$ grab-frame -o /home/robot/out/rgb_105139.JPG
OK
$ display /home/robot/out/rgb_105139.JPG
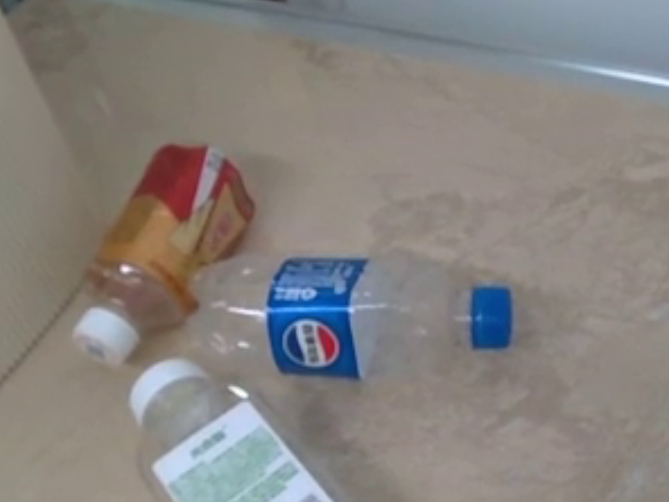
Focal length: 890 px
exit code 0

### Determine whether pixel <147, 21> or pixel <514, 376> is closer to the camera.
pixel <514, 376>

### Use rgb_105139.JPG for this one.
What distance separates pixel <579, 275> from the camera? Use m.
0.467

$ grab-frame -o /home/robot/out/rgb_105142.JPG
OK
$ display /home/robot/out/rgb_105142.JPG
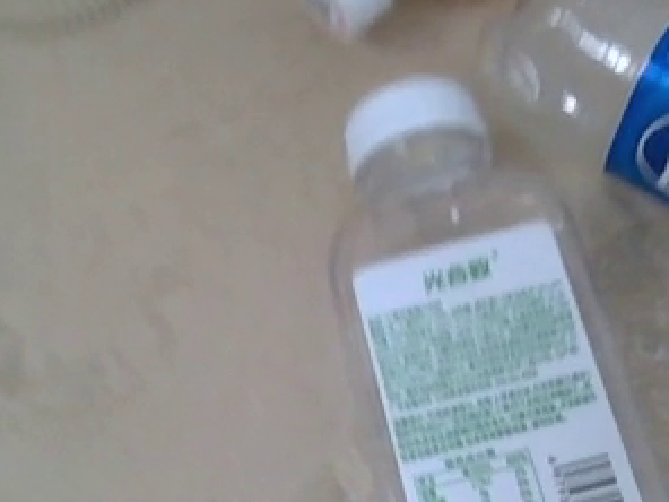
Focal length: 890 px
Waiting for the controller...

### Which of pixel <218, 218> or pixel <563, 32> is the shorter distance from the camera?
pixel <563, 32>

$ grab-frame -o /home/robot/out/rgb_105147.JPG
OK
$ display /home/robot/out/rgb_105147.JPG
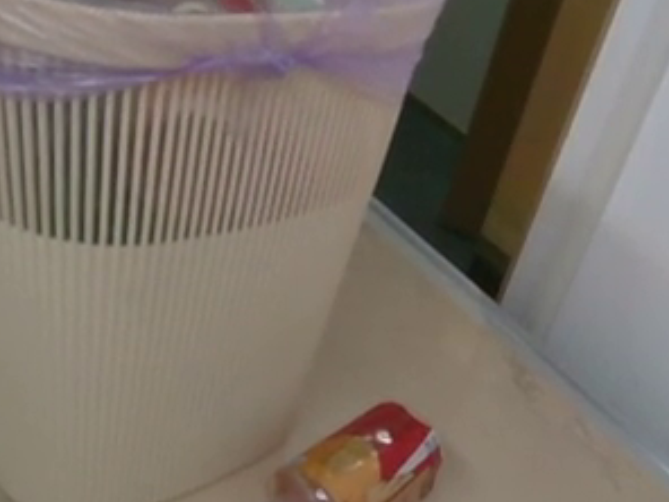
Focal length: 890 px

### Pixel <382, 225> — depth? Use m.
0.853

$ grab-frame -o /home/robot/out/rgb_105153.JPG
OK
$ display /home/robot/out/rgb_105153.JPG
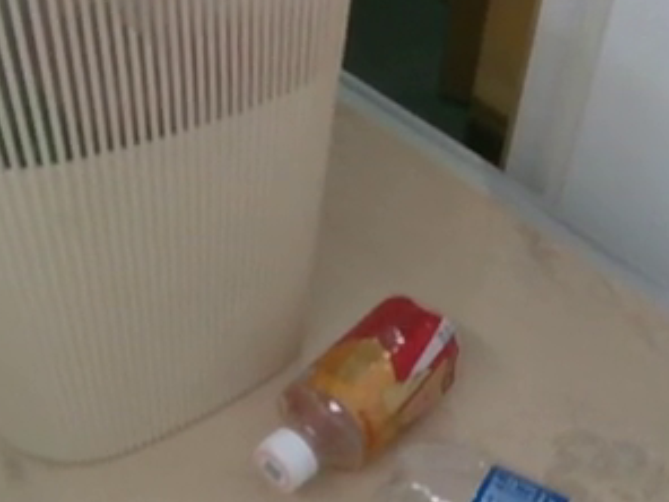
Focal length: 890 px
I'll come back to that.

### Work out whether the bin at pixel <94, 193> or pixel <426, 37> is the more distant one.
pixel <426, 37>

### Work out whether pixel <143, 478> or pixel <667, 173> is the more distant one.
pixel <667, 173>

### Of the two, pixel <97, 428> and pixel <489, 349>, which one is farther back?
pixel <489, 349>

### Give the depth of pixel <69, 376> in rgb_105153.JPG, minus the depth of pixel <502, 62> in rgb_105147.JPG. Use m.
-1.487

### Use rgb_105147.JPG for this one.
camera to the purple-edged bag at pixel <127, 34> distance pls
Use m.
0.322

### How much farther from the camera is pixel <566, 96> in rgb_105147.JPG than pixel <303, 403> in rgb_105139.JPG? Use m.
0.321

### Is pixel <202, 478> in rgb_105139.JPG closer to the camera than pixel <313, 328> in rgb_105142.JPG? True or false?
False

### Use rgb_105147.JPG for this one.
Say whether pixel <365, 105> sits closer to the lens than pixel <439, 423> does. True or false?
True

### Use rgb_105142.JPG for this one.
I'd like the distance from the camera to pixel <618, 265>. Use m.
0.261

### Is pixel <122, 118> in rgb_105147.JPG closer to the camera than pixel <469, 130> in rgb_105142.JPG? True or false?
False

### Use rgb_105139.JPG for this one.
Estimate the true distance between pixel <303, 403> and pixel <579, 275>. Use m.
0.160

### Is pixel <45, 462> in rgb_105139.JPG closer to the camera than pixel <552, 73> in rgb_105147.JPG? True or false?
True

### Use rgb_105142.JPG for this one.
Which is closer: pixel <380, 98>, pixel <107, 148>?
pixel <380, 98>

